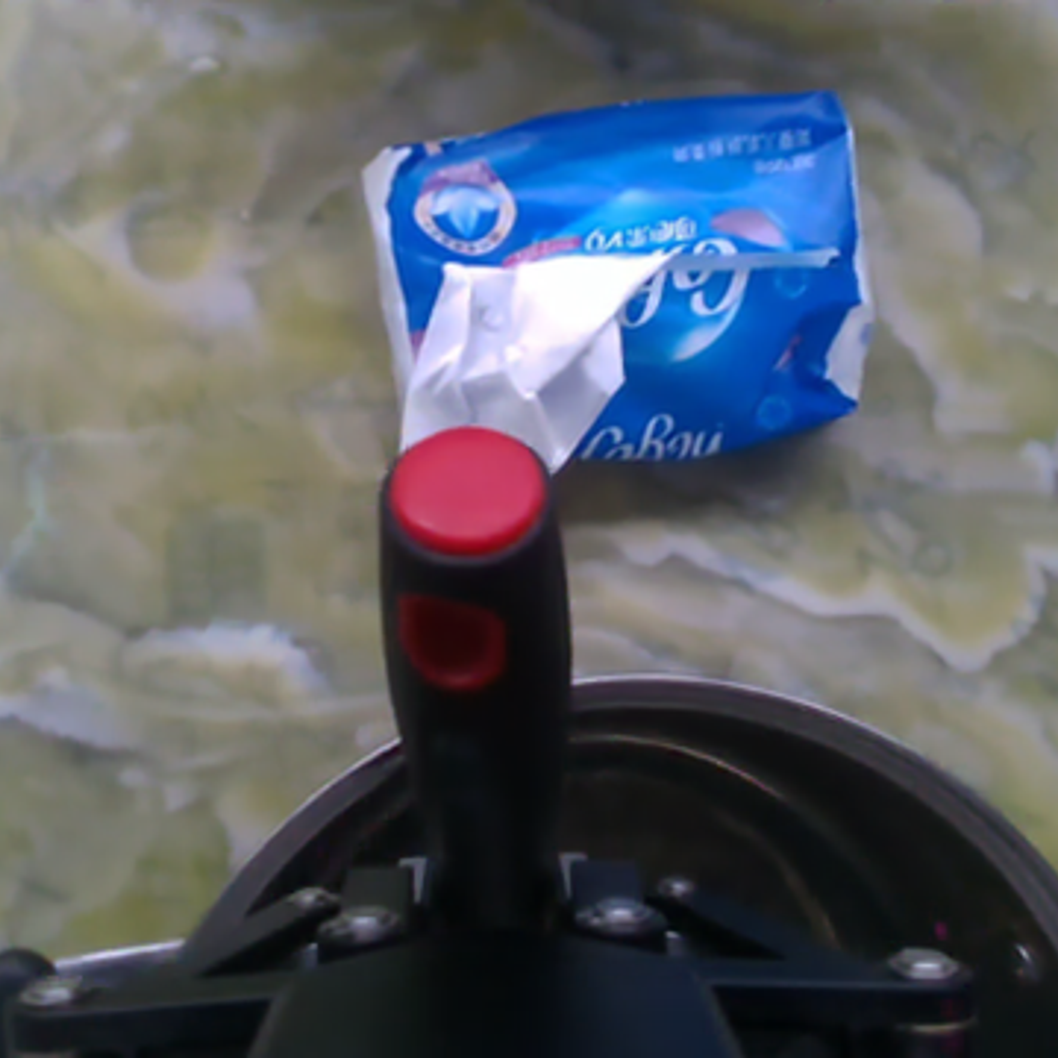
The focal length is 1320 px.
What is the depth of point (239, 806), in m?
0.418
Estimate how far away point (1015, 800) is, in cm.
43.4
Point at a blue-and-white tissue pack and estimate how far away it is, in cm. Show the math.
Pixel: (627, 289)
Edge pixels: (387, 320), (858, 252)
Apparent span = √((858 - 387)² + (320 - 252)²) = 476 px
True span ≈ 14.0 cm
Depth = focal length × true span / apparent span = 1320 × 14.0 / 476 = 38.8 cm
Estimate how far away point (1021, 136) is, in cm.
44.3
